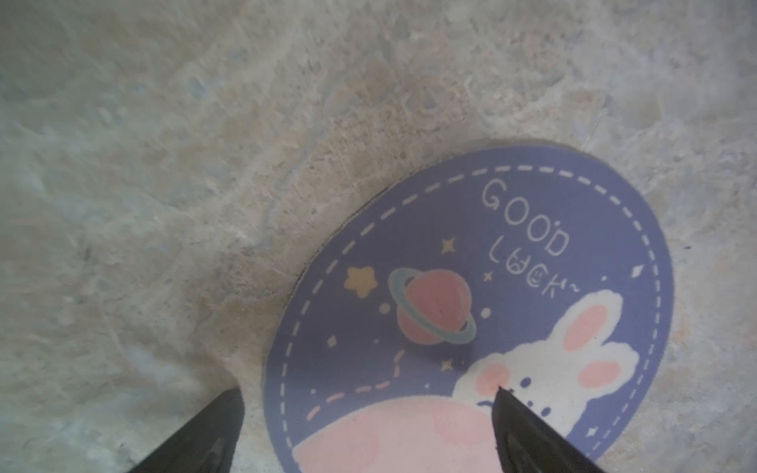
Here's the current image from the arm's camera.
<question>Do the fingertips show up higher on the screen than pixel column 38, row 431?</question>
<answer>Yes.</answer>
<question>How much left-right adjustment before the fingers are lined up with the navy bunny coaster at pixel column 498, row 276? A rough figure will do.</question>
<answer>Should be 0.05 metres to the right.</answer>
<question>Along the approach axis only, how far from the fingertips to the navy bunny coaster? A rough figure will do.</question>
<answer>Around 0.02 metres to go.</answer>
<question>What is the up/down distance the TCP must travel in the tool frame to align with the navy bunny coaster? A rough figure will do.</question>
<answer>I'd say 0.03 metres up.</answer>
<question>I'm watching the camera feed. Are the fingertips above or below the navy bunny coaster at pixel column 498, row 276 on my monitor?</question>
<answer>In the photo, the fingertips are below the navy bunny coaster at pixel column 498, row 276.</answer>
